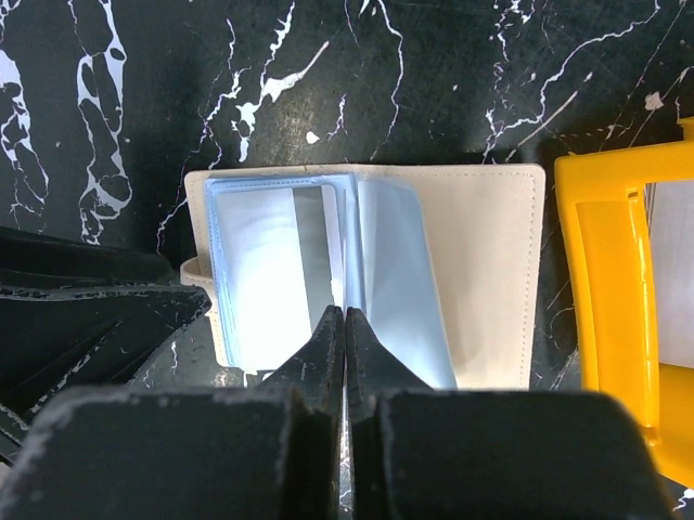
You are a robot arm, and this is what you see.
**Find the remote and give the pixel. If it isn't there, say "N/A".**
N/A

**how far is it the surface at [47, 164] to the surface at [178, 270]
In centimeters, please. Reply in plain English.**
8.5 cm or so.

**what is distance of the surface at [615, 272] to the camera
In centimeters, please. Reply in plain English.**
Somewhere near 14.6 cm.

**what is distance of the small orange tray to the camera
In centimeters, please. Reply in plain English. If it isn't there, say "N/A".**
Roughly 14.8 cm.

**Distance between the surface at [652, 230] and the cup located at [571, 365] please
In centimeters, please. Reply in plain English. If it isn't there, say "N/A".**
N/A

